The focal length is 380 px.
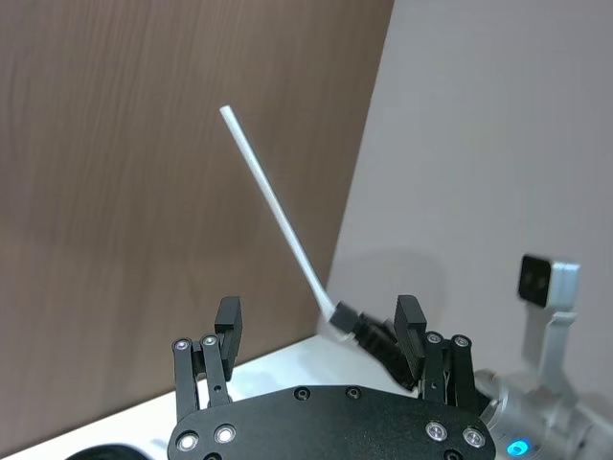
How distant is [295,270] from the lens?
2.275ft

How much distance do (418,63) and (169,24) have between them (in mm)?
487

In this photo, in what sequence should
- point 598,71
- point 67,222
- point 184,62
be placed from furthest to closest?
point 598,71 → point 184,62 → point 67,222

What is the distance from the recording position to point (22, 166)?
1.041ft

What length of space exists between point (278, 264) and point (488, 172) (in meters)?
0.398

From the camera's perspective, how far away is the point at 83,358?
15.85 inches

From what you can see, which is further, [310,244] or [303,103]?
[310,244]

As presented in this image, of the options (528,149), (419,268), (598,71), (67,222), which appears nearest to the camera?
(67,222)

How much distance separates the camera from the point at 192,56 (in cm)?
42.1

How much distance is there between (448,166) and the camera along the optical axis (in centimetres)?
68.5

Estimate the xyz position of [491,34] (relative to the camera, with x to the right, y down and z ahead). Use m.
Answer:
(0.313, -0.332, 0.627)

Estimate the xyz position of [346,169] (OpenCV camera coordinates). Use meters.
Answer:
(0.081, -0.125, 0.756)

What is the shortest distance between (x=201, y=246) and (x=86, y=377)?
7.69 inches

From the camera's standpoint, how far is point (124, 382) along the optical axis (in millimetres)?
453

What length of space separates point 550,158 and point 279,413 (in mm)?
657

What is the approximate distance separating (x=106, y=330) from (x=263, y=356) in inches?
11.48

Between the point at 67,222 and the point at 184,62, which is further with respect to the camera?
the point at 184,62

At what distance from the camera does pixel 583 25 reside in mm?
550

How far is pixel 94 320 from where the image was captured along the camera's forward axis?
1.319ft

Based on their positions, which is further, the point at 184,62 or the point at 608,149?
the point at 608,149

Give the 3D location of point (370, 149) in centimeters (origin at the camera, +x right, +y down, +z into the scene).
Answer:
(13.1, -16.8, 76.5)

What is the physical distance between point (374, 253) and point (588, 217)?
358 mm

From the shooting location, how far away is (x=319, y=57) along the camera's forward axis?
1.984ft
